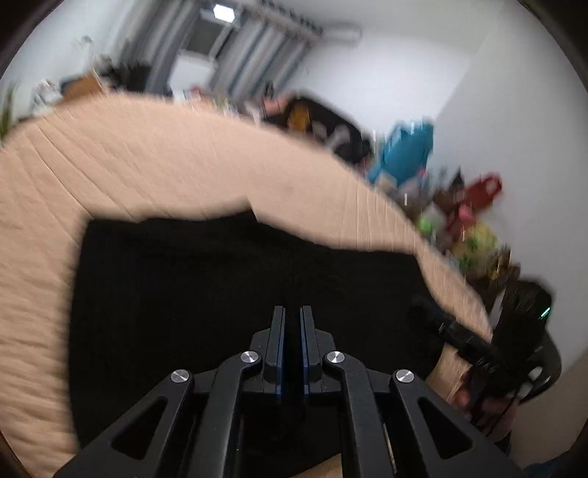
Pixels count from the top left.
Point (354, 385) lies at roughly 6.3 cm from the camera.
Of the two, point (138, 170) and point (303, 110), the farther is point (303, 110).
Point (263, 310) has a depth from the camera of 16.5 cm.
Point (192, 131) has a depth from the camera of 36.1 cm.
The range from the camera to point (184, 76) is 266.1 cm.
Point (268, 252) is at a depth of 21.4 cm.
